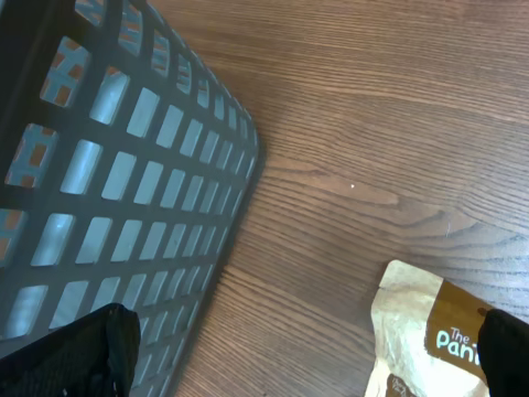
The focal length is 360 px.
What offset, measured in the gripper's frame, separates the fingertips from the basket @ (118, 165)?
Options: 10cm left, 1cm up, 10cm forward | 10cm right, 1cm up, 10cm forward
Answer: 10cm left, 1cm up, 10cm forward
